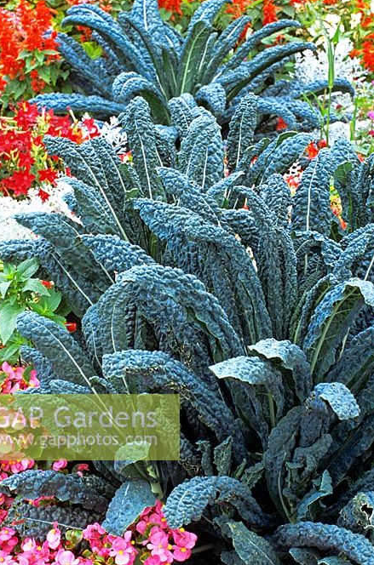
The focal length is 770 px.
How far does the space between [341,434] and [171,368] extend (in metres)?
0.38

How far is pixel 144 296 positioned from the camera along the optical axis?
145cm

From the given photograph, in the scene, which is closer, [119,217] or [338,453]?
[338,453]

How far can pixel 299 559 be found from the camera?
4.52 feet

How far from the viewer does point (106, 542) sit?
1.49 metres

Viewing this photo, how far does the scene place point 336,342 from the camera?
58.3 inches

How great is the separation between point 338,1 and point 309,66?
2.32 ft

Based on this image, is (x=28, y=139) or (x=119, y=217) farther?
(x=28, y=139)

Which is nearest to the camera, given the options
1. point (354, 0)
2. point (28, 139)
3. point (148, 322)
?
point (148, 322)

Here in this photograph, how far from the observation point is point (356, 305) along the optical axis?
55.3 inches

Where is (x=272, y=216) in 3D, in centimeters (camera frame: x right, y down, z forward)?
(17, -14, 157)

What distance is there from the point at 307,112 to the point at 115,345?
1979 millimetres

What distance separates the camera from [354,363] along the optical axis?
1468 millimetres

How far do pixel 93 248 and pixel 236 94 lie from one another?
2.04 metres

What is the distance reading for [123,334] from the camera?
153 centimetres

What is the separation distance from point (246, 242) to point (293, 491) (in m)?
0.53

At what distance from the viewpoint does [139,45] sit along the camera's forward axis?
3380mm

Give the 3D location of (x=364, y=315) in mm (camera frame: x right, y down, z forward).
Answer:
(365, 68, 1578)

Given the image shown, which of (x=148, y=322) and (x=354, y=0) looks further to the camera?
(x=354, y=0)

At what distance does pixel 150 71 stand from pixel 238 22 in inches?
21.1

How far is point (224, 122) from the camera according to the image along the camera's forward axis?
3.27m

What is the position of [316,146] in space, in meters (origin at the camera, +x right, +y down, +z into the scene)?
(0.53, -0.56, 3.15)

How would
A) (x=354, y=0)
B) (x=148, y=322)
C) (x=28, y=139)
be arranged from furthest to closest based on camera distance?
1. (x=354, y=0)
2. (x=28, y=139)
3. (x=148, y=322)
